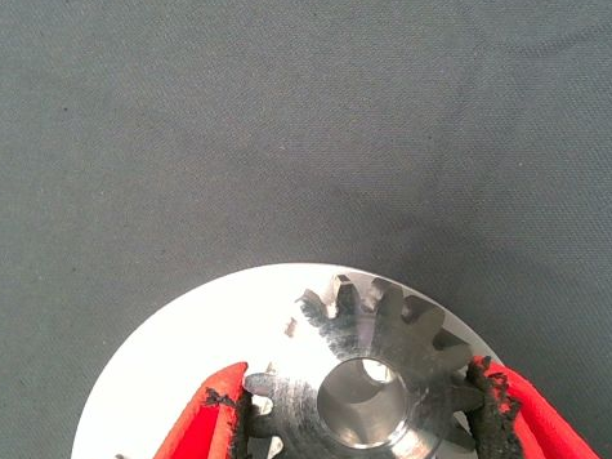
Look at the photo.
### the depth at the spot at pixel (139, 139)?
14.5 cm.

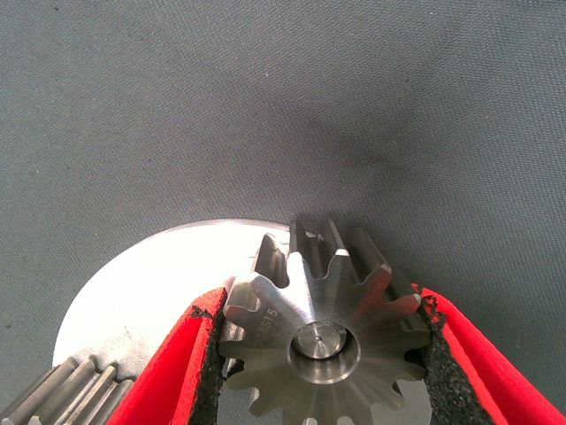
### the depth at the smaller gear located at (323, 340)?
8.0 cm.

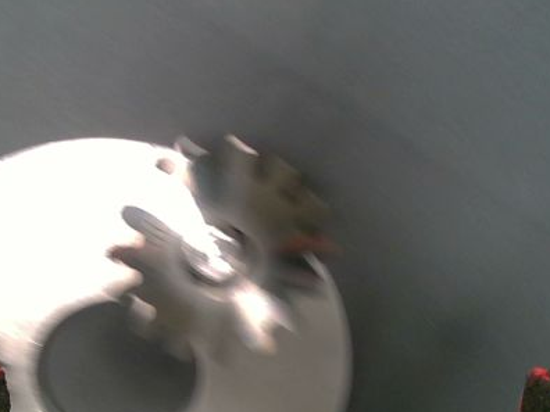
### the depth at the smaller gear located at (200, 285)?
13.0 cm.

